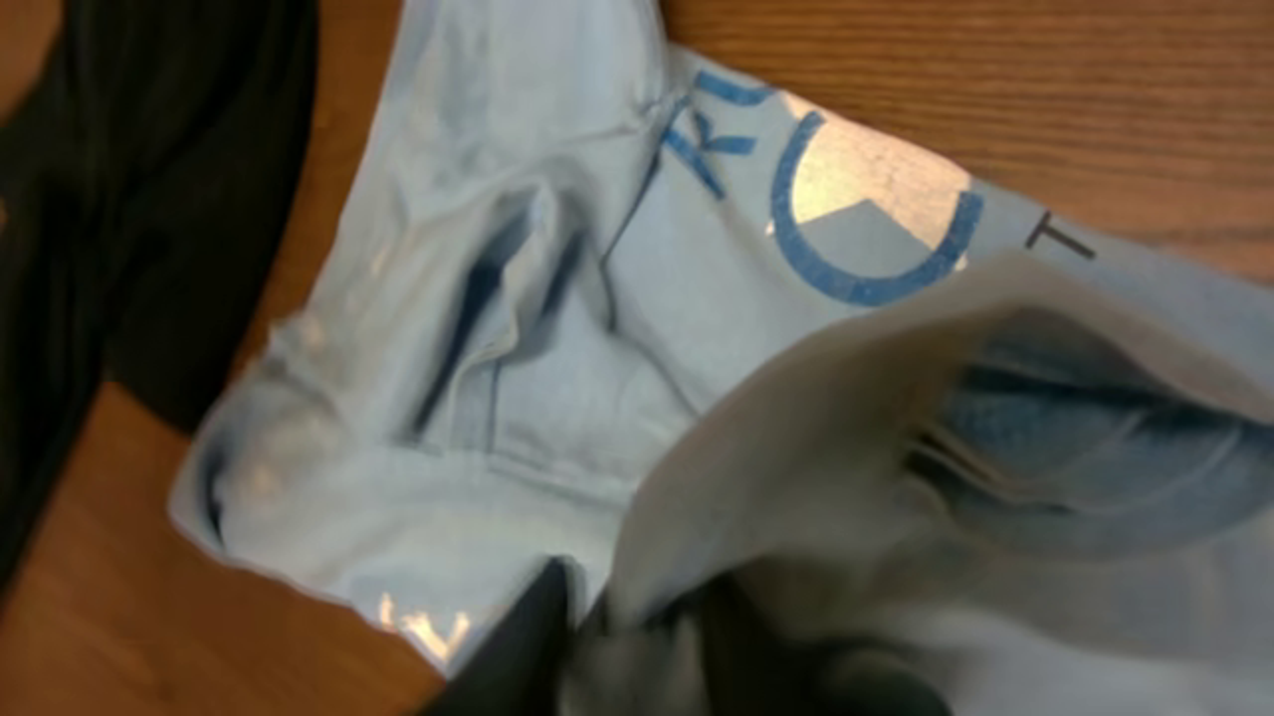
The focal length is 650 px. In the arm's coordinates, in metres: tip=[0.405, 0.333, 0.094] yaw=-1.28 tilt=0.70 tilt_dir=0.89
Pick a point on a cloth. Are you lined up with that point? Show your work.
Cloth: pixel (622, 219)
Where the gripper would land if lowered straight down: (779, 521)
Error right in the picture ≈ -0.047 m
Error up in the picture ≈ 0.091 m
Picture right, in the arm's axes = (cos(yaw), sin(yaw)) = (cos(-1.28), sin(-1.28)) = (0.287, -0.958)
Picture up, in the arm's axes = (-sin(yaw), cos(yaw)) = (0.958, 0.287)
Move = error right × picture right + error up × picture up = -0.047 × (0.287, -0.958) + 0.091 × (0.958, 0.287) = (0.074, 0.071) m
New position = tip + move = (0.405, 0.333) + (0.074, 0.071) = (0.479, 0.404) m
Length of the move = √(0.074² + 0.071²) = 0.103 m
Lined up (within 0.02 m)? 0.103 ≥ 0.02, so no
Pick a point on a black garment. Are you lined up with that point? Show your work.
Black garment: pixel (156, 132)
Where the gripper would land if lowered straight down: (779, 521)
Error right in the picture ≈ -0.330 m
Error up in the picture ≈ 0.183 m
Picture right, in the arm's axes = (cos(yaw), sin(yaw)) = (cos(-1.28), sin(-1.28)) = (0.287, -0.958)
Picture up, in the arm's axes = (-sin(yaw), cos(yaw)) = (0.958, 0.287)
Move = error right × picture right + error up × picture up = -0.330 × (0.287, -0.958) + 0.183 × (0.958, 0.287) = (0.081, 0.369) m
New position = tip + move = (0.405, 0.333) + (0.081, 0.369) = (0.486, 0.702) m
Length of the move = √(0.081² + 0.369²) = 0.378 m
Lined up (within 0.02 m)? 0.378 ≥ 0.02, so no
